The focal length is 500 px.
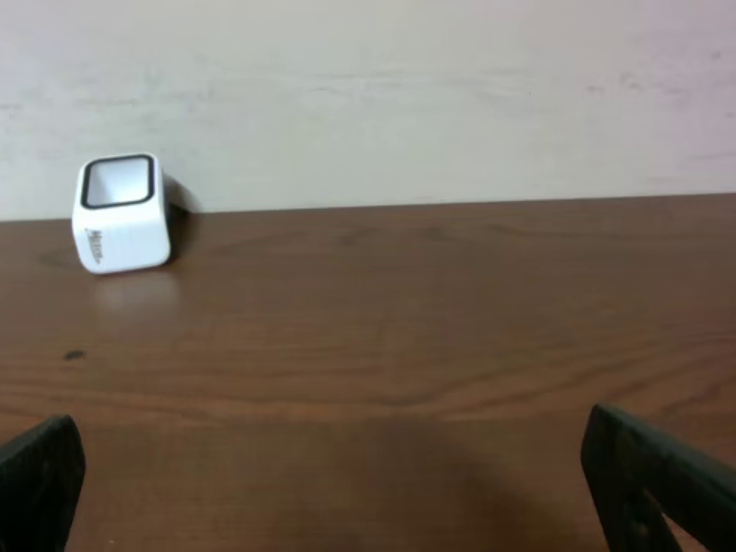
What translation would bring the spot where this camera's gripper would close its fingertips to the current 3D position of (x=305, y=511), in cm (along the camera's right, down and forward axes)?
(-2.5, 9.2, 16.9)

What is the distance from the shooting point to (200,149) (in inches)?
21.94

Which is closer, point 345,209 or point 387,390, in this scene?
point 387,390

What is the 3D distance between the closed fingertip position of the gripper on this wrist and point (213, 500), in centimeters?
21.0

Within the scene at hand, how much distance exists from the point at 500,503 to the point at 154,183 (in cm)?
41.9

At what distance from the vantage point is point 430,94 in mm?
540

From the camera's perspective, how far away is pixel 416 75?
0.53 m

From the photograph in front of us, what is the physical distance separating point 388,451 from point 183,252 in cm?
32.9

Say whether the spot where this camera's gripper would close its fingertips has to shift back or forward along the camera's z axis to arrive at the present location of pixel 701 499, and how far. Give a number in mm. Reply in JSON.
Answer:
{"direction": "back", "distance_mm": 23}

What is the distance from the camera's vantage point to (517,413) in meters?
0.33

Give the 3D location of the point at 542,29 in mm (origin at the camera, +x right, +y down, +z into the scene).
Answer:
(174, -248, 513)

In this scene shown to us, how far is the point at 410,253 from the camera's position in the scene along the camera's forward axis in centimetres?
50.6

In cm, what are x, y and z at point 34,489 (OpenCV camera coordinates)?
(-5.4, 3.5, 7.6)

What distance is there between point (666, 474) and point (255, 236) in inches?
19.68

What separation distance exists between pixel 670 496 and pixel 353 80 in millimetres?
515

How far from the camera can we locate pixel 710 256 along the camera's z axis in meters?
0.49

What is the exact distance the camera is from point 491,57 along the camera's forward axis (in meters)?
0.52

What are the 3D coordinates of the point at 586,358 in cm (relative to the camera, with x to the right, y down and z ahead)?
(15.6, 5.9, 37.1)

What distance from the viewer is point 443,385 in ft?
1.14

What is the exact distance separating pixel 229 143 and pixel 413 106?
21.0cm

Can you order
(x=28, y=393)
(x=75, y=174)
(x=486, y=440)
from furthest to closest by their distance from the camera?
(x=75, y=174)
(x=28, y=393)
(x=486, y=440)

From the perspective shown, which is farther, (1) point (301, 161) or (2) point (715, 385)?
(1) point (301, 161)

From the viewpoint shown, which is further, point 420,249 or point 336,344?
point 420,249

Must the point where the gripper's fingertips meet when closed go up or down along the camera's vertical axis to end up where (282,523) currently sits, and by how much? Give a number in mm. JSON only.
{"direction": "down", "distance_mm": 96}

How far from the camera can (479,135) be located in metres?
0.57

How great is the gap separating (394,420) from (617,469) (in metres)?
0.24

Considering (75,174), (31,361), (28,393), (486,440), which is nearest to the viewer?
(486,440)
